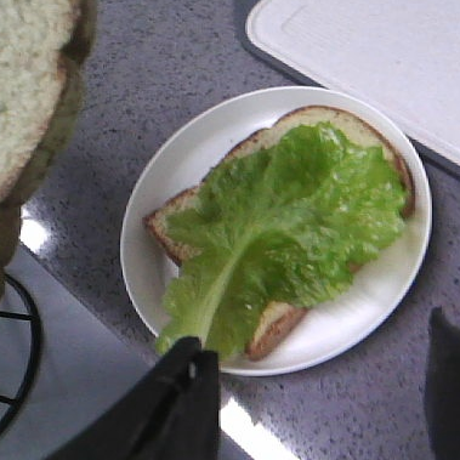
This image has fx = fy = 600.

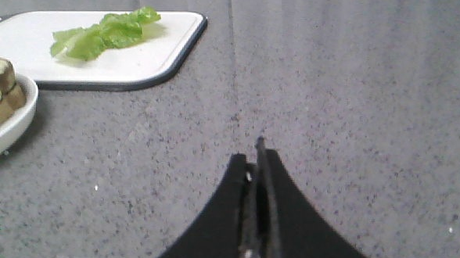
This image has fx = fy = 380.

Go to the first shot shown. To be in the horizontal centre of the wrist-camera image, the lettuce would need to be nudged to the left.
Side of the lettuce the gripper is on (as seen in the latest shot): right
